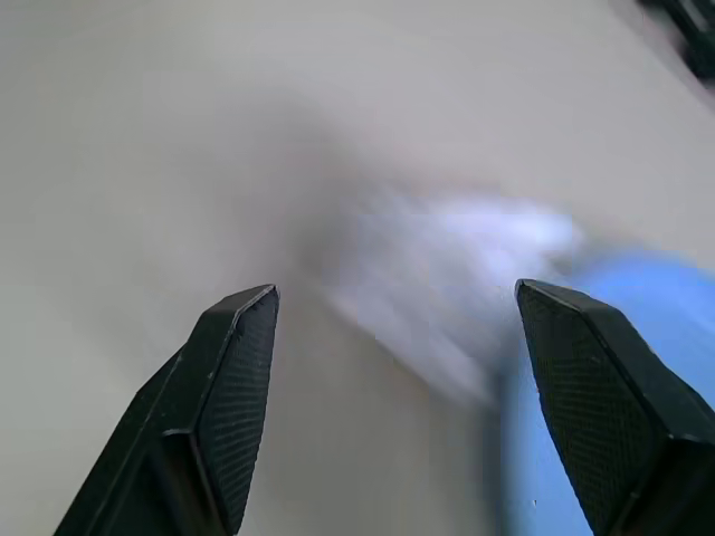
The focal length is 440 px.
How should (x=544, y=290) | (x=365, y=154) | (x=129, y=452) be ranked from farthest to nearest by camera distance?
(x=365, y=154)
(x=544, y=290)
(x=129, y=452)

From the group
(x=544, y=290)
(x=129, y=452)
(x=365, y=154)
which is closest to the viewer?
(x=129, y=452)

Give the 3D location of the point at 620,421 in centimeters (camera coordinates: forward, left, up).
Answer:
(6.3, -3.9, -2.2)

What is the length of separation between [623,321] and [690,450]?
0.073ft

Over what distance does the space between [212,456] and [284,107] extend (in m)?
0.148

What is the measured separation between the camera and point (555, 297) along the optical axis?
0.278 feet

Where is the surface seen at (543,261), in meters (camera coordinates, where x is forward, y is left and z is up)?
(0.188, -0.082, 0.002)

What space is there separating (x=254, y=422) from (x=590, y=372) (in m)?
0.058

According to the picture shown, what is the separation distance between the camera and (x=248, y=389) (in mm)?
77

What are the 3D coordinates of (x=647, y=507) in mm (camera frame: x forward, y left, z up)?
(60, -41, -33)

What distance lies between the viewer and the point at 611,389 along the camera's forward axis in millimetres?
65

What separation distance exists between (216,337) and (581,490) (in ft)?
0.213

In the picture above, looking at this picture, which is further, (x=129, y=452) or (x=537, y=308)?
(x=537, y=308)

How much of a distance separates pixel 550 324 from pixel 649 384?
0.083 feet

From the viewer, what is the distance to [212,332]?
0.072m

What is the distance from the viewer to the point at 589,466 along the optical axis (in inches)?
2.76

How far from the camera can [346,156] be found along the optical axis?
0.584ft

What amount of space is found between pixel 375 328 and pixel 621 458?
89mm

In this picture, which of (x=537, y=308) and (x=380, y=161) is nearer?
(x=537, y=308)

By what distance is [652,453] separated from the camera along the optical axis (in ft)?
0.189

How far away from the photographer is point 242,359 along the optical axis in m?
0.075

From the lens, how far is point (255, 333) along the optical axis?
0.083 meters
